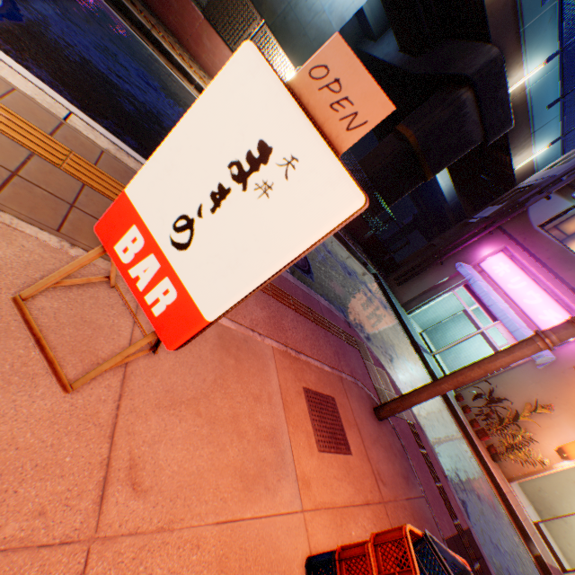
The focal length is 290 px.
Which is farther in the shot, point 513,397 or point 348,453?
point 513,397

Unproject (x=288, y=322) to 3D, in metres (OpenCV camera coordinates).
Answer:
(0.02, 0.46, 3.86)

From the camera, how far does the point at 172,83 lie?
662cm

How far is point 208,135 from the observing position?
47.8 inches

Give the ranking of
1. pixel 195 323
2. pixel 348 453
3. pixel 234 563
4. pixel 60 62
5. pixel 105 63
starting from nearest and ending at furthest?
1. pixel 195 323
2. pixel 234 563
3. pixel 348 453
4. pixel 60 62
5. pixel 105 63

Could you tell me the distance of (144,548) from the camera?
1.35m

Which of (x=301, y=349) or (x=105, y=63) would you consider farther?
(x=105, y=63)

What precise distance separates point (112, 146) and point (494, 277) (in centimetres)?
1509

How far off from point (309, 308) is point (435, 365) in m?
10.5

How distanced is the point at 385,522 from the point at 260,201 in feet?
11.5

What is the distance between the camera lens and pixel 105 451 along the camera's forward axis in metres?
1.44

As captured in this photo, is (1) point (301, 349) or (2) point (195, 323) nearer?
(2) point (195, 323)

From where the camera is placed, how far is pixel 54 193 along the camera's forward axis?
208 cm

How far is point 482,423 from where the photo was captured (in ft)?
36.9

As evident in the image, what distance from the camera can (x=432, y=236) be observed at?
53875 mm

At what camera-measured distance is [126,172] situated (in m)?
2.92

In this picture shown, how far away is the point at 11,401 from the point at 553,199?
18.0m

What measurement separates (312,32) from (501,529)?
24.4 m

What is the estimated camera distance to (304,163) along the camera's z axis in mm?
1087

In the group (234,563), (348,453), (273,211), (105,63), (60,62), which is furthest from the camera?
(105,63)

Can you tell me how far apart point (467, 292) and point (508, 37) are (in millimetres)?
11030

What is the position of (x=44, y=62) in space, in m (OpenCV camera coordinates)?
(-2.75, -2.55, 3.25)

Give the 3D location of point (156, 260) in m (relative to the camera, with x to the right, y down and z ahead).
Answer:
(-0.64, -0.13, 1.41)
